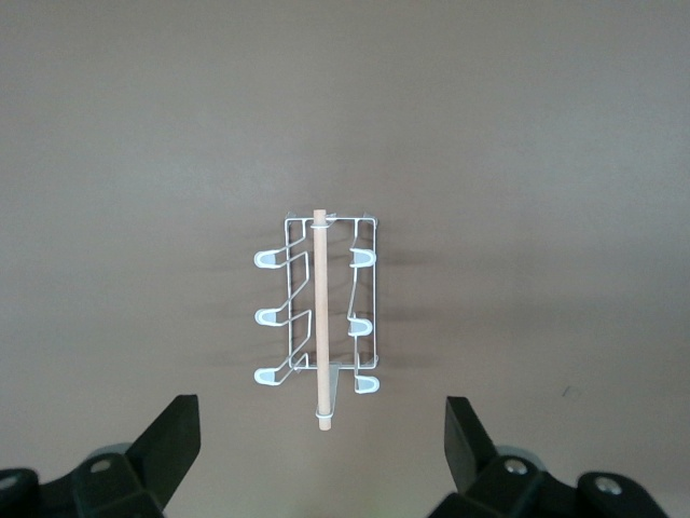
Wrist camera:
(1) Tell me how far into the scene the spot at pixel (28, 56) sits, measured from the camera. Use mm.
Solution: 602 mm
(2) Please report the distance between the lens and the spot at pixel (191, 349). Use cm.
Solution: 65.4 cm
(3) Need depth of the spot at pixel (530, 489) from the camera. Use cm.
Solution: 9.7 cm
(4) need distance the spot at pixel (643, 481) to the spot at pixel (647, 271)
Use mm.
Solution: 338 mm
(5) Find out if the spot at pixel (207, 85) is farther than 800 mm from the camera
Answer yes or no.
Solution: no
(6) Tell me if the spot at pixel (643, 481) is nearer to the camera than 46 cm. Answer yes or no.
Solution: no
